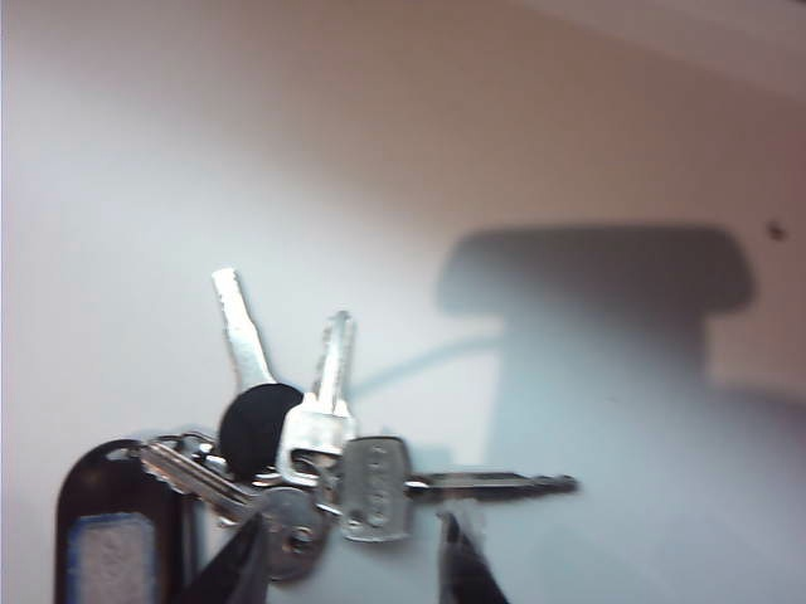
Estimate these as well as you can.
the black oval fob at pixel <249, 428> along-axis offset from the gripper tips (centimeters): 5.7
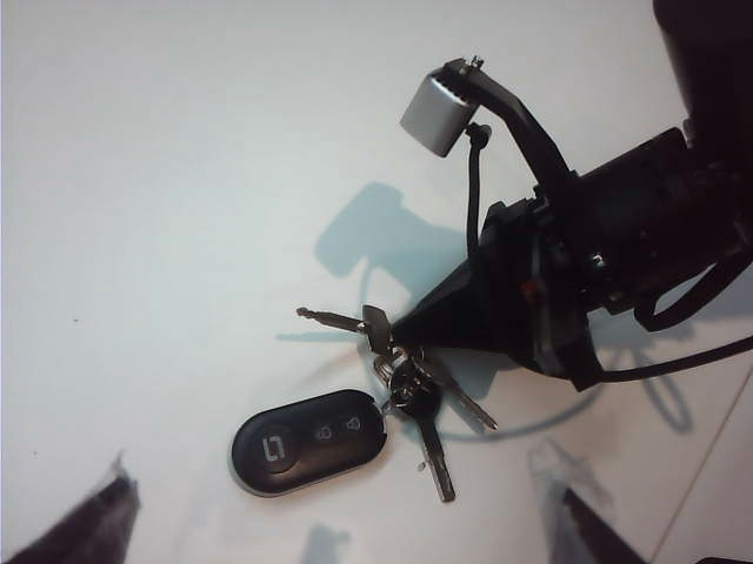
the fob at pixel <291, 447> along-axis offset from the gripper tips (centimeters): 10.1
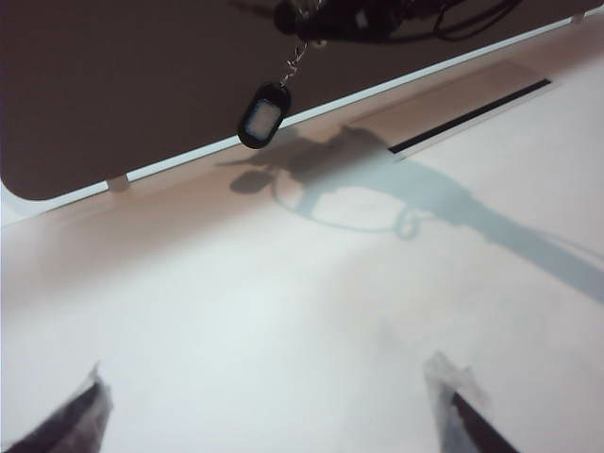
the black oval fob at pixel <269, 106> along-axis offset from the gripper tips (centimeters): 40.1
